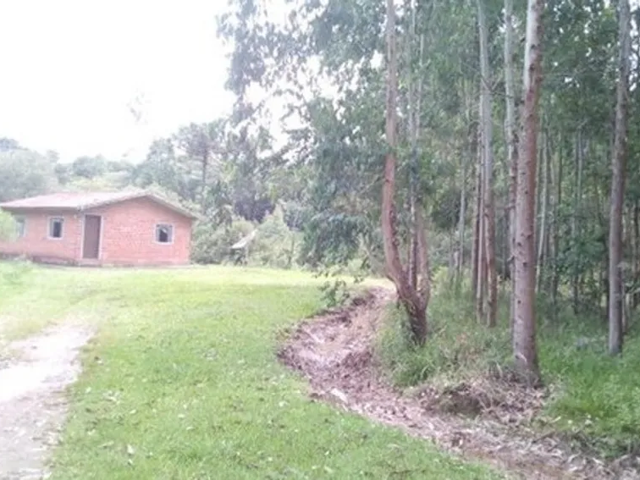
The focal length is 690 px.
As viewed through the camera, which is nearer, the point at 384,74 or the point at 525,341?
the point at 525,341

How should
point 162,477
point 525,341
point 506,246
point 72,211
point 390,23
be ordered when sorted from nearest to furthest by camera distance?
point 162,477
point 525,341
point 390,23
point 506,246
point 72,211

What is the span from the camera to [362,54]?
12.0m

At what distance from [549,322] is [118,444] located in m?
9.24

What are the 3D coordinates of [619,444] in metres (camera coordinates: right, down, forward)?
(2.94, 2.02, 6.74)

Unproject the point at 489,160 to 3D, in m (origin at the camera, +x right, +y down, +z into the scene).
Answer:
(2.91, -1.36, 11.74)

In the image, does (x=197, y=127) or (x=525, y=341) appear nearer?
(x=525, y=341)

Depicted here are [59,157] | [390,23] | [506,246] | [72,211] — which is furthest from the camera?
[59,157]

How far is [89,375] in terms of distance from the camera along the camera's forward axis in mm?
9266

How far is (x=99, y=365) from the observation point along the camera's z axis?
9.87 m

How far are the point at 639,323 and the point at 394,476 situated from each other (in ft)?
32.1

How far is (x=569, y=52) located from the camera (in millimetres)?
12228

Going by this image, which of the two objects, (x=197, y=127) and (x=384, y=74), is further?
(x=197, y=127)

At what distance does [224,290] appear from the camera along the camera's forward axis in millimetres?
18998

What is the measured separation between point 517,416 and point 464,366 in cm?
155

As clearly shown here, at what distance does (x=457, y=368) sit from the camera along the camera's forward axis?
9186mm

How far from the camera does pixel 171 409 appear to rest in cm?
730

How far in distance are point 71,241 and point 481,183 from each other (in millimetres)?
21529

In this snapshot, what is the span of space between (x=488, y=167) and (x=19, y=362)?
8.11 meters

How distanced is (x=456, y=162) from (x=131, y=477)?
1467cm

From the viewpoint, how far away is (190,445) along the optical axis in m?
6.01

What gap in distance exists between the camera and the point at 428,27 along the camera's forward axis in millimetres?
13005

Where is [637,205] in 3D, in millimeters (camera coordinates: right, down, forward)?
(6693, -731, 14412)
